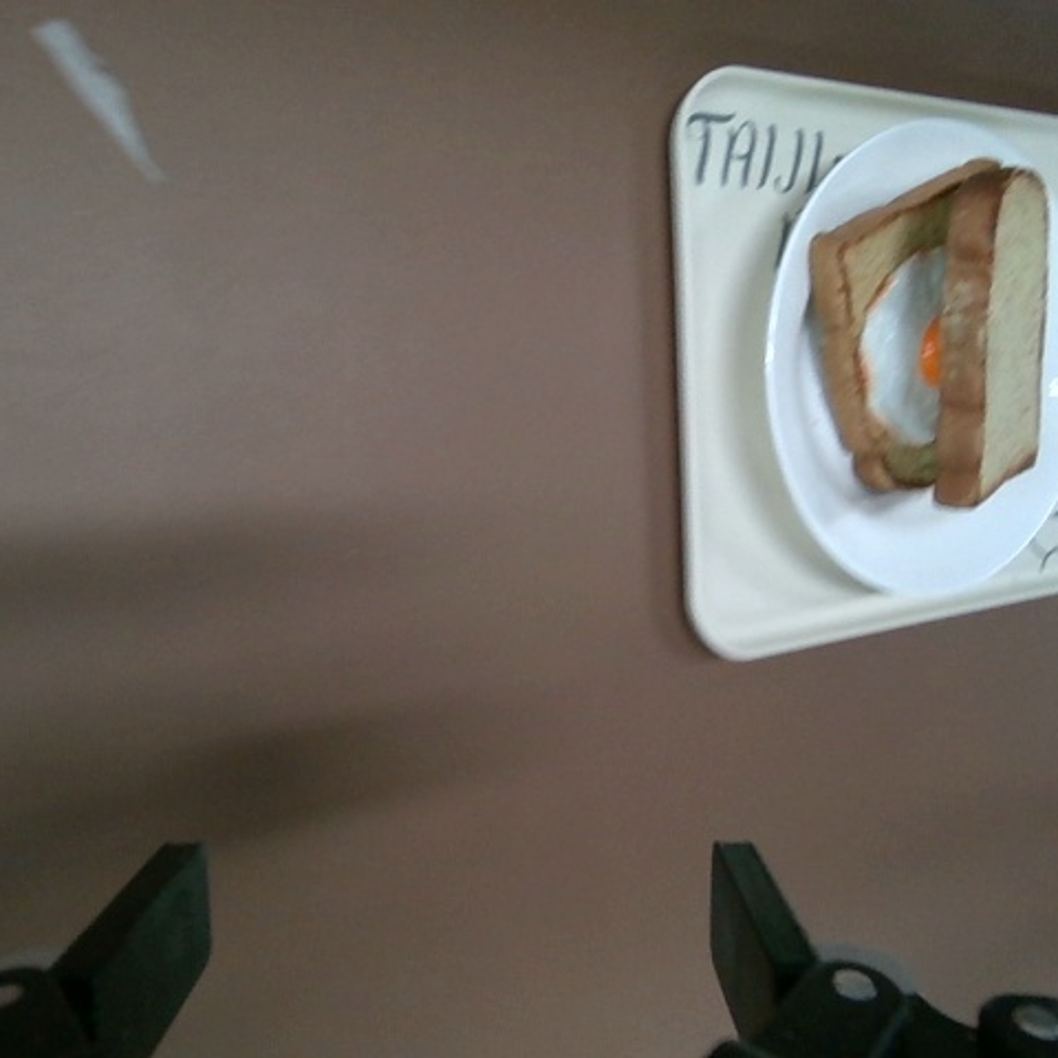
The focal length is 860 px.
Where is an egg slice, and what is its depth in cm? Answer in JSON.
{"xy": [902, 397], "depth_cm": 39.5}
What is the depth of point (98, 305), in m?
0.282
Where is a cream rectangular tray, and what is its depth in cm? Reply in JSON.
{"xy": [757, 133], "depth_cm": 38.7}
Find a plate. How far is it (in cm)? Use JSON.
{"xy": [909, 545], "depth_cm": 44.0}
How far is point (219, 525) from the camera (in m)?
0.305
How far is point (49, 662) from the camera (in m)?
0.286
